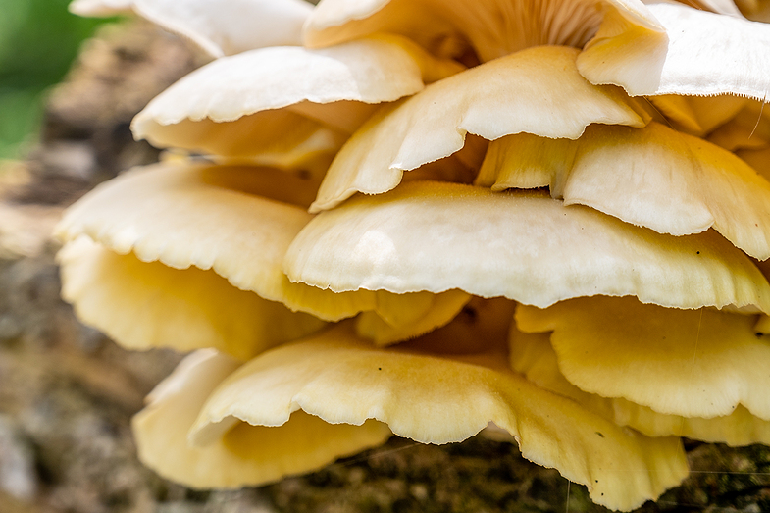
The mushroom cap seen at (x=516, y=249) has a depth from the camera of 7.2 inches.
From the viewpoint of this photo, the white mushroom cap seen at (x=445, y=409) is 7.7 inches away.
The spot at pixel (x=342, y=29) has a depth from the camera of 8.9 inches.
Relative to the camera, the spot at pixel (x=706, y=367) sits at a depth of 8.0 inches.
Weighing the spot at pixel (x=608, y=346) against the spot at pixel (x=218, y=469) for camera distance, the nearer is the spot at pixel (x=608, y=346).
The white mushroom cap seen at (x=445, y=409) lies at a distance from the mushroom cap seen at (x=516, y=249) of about 1.5 inches.
